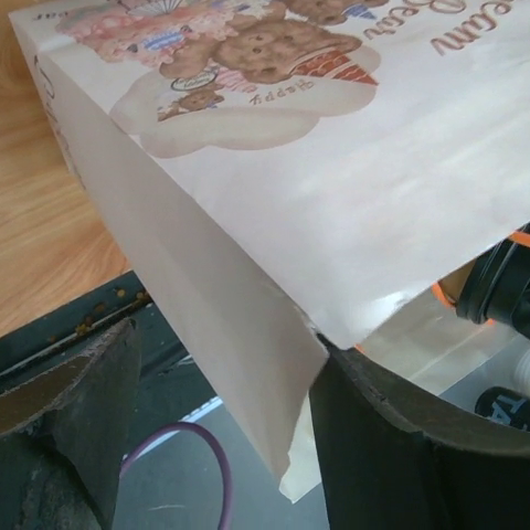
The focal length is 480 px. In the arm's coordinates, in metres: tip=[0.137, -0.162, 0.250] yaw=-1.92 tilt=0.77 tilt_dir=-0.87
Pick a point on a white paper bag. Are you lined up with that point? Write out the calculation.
White paper bag: at (314, 146)
Where the gripper would land, going straight down: (183, 297)
Offset right in the picture ≈ 0.032 m
Offset up in the picture ≈ 0.054 m
Picture right, in the arm's axes = (cos(yaw), sin(yaw)) = (cos(-1.92), sin(-1.92)) = (-0.342, -0.940)
Picture up, in the arm's axes = (-sin(yaw), cos(yaw)) = (0.940, -0.342)
Move = offset right * picture right + offset up * picture up = 0.032 * (-0.342, -0.940) + 0.054 * (0.940, -0.342) = (0.040, -0.049) m
Goal = tip + move = (0.137, -0.162) + (0.040, -0.049) = (0.177, -0.211) m
Length of the move = sqrt(0.040^2 + (-0.049)^2) = 0.063 m
Lined up (within 0.02 m)? 0.063 >= 0.02, so no
